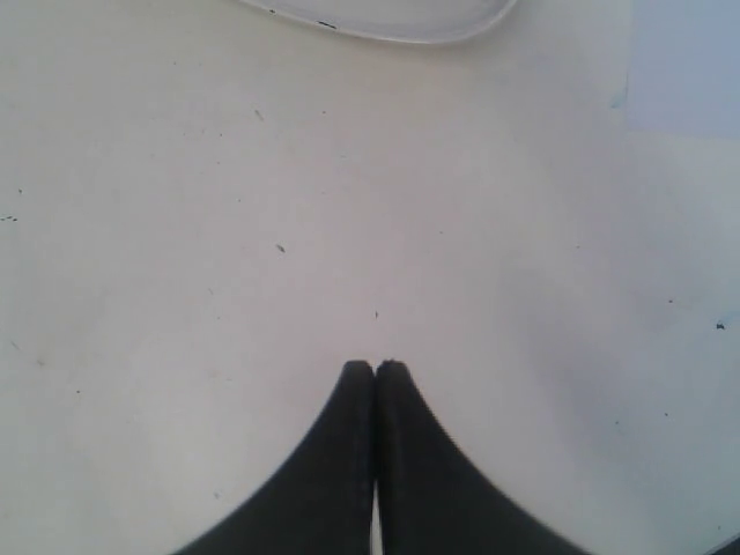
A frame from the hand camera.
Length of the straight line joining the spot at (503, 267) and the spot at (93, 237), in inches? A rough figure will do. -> 8 inches
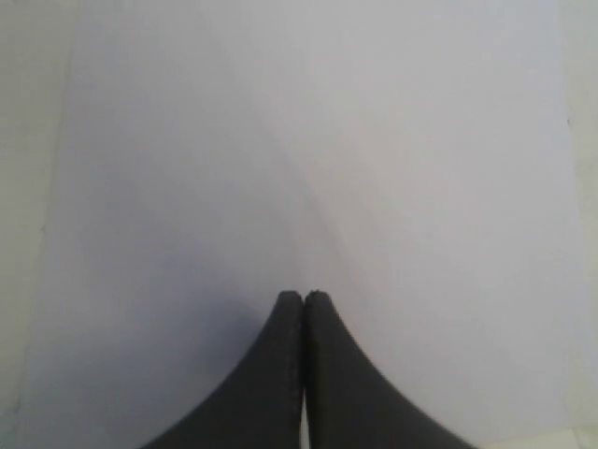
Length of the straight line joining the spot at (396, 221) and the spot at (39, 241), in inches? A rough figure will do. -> 4 inches
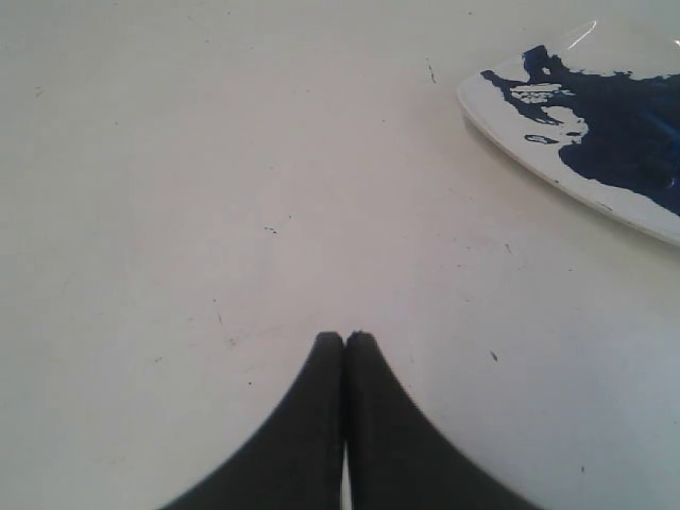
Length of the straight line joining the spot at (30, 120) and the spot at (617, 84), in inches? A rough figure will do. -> 18 inches
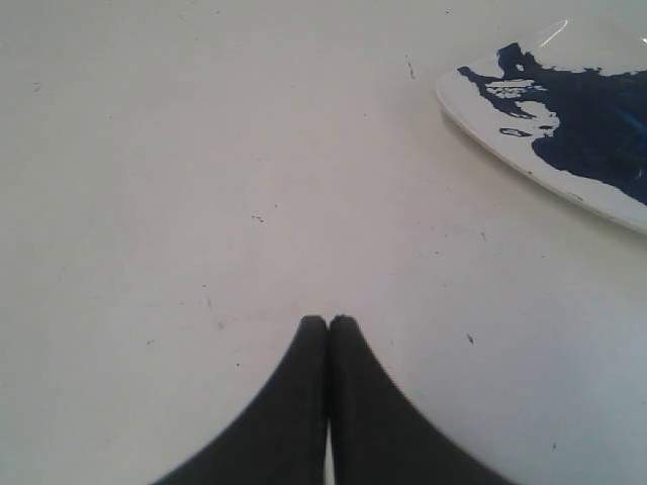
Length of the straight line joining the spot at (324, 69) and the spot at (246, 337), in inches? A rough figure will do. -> 11 inches
